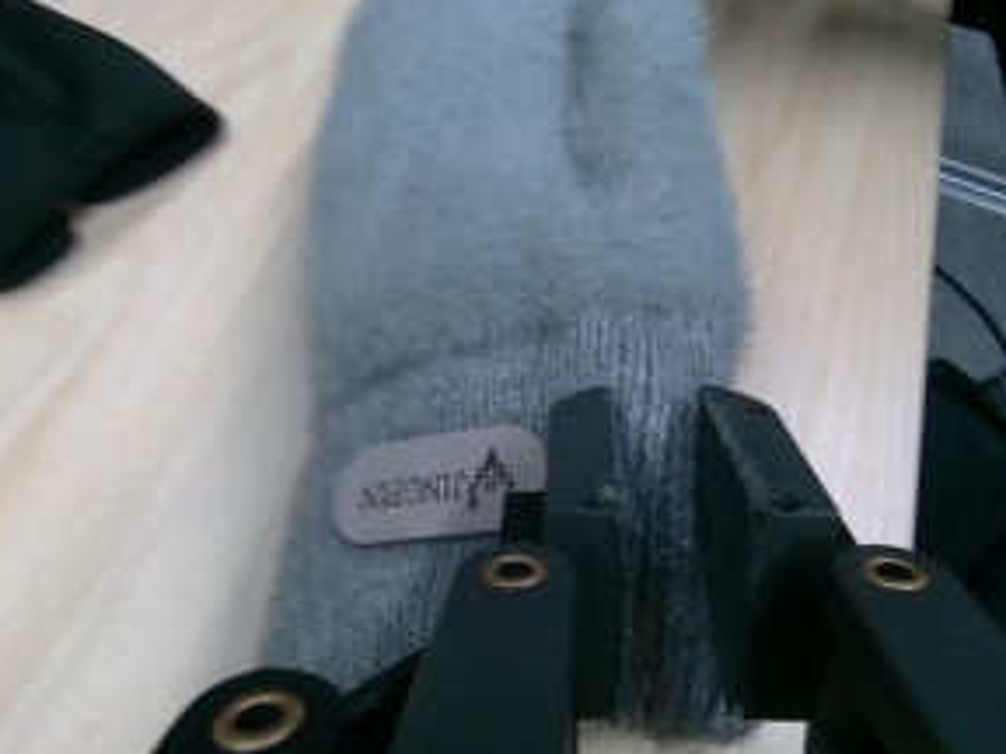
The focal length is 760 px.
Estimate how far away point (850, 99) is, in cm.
30.0
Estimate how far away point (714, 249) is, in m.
0.160
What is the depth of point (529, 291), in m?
0.141
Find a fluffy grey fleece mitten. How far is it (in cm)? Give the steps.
Pixel: (525, 277)
Endpoints: (316, 351), (732, 362)
Size in the image = √((732 - 316)² + (362 - 351)²) = 416 px
Actual size ≈ 8.5 cm
Distance from the camera = focal length × actual size / size in the image = 760 × 8.5 / 416 = 15.5 cm
